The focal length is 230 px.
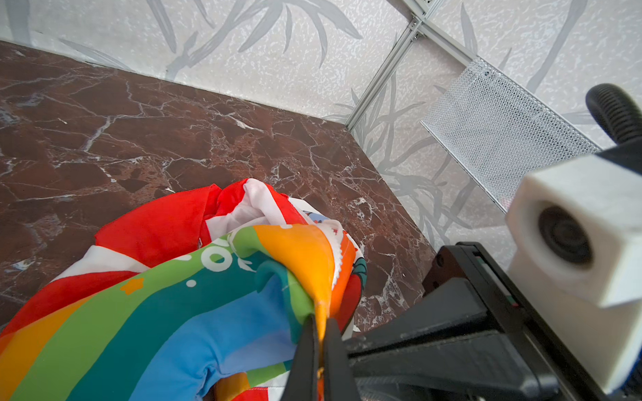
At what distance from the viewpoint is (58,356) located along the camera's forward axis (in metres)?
0.148

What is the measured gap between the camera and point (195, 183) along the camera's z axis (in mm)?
372

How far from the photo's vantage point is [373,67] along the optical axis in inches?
30.88

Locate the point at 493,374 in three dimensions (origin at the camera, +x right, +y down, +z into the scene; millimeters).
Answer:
(68, 64, 91)

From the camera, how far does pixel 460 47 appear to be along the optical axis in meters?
0.630

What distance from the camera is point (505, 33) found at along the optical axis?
1.901 feet

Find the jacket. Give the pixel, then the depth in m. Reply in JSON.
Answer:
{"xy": [172, 298], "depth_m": 0.164}

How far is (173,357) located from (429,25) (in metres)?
0.890

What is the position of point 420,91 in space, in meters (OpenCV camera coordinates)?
(0.315, -0.325, 0.735)

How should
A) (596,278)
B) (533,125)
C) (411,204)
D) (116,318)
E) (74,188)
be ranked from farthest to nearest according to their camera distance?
(411,204) > (533,125) > (74,188) > (116,318) > (596,278)

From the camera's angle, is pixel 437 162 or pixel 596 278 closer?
pixel 596 278

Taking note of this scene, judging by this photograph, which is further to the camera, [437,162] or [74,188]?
[437,162]

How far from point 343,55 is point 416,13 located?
234 mm

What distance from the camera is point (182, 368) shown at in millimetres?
156

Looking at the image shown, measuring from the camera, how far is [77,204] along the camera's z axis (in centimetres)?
27.0

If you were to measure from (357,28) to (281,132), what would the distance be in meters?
0.362

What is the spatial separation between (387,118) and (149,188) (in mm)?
734

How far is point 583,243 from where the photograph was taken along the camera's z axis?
2.77 inches
